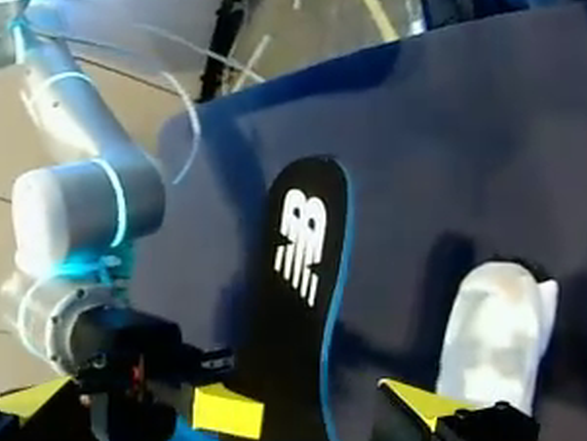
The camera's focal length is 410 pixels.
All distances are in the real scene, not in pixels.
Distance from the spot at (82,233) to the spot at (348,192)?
28.0 cm

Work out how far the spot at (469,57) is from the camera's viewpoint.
45.9 cm

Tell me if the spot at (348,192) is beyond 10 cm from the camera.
yes

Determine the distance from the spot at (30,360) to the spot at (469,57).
246.9 cm

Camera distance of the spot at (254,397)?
21.2 cm

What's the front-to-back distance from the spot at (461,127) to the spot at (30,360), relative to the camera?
146.3 cm

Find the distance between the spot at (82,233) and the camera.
36.1 cm

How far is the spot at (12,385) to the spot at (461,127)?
253.0 cm

